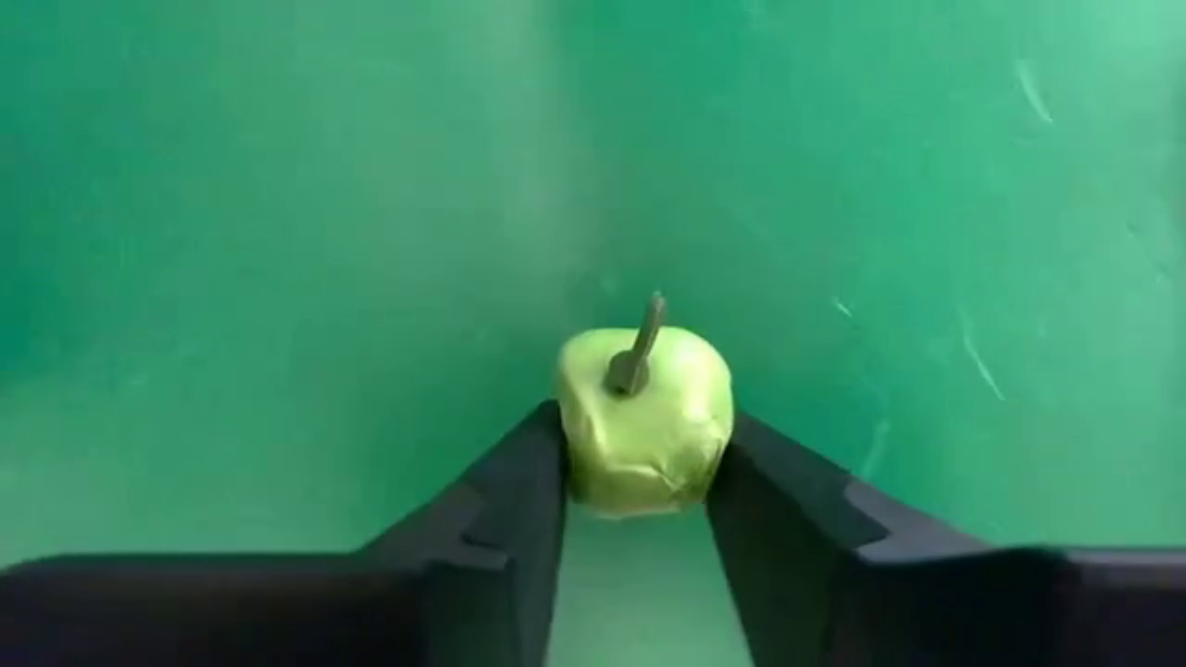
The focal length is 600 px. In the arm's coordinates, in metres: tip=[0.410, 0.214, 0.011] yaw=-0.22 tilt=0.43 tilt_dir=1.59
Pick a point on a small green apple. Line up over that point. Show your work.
Small green apple: pixel (645, 417)
Going straight down, the gripper lands at: (651, 437)
Offset right in the image ≈ 0.000 m
Offset up in the image ≈ 0.005 m
Image right, in the arm's axes = (cos(yaw), sin(yaw)) = (cos(-0.22), sin(-0.22)) = (0.976, -0.218)
Image up, in the arm's axes = (-sin(yaw), cos(yaw)) = (0.218, 0.976)
Move = offset right × image right + offset up × image up = 0.000 × (0.976, -0.218) + 0.005 × (0.218, 0.976) = (0.001, 0.005) m
Target = tip + move = (0.410, 0.214) + (0.001, 0.005) = (0.411, 0.219) m
Distance to move = √(0.001² + 0.005²) = 0.005 m
Lined up before the move (within 0.02 m)? 0.005 < 0.02, so yes
